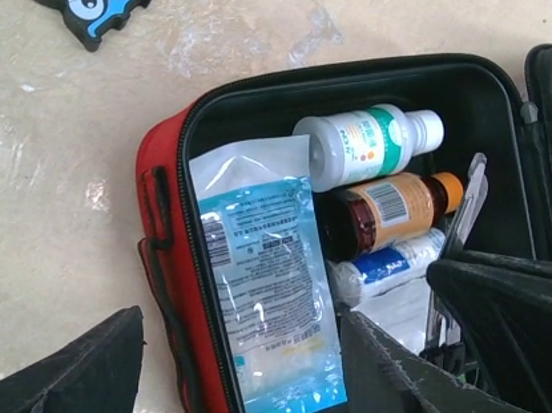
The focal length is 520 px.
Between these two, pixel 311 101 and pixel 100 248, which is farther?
pixel 311 101

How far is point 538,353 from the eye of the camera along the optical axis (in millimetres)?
185

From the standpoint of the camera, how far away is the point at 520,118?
1.064 feet

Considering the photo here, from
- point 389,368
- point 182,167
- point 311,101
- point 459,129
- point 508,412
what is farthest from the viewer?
point 459,129

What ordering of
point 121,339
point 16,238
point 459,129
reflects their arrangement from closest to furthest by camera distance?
point 121,339 → point 16,238 → point 459,129

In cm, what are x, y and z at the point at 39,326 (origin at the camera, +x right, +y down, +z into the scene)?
(-12.7, 6.4, 27.3)

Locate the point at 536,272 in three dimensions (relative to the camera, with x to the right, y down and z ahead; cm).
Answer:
(10.0, 2.6, 19.7)

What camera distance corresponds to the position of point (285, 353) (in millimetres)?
313

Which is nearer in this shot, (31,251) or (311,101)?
(31,251)

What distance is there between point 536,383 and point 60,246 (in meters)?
0.236

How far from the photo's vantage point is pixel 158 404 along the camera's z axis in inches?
11.79

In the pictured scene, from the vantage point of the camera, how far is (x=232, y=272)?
11.56 inches

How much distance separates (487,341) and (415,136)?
0.530 feet

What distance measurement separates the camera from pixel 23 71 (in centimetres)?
27.5

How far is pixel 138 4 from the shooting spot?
0.992 feet

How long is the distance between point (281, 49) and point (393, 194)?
120 millimetres

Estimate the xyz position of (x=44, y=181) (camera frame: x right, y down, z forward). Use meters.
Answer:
(-0.125, -0.013, 0.277)

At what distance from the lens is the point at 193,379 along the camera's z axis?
0.827ft

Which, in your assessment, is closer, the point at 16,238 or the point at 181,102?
the point at 16,238

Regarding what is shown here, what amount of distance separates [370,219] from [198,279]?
0.410ft

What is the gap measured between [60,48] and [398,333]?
0.270 meters

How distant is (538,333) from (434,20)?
0.296 m

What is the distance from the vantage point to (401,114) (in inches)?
12.88
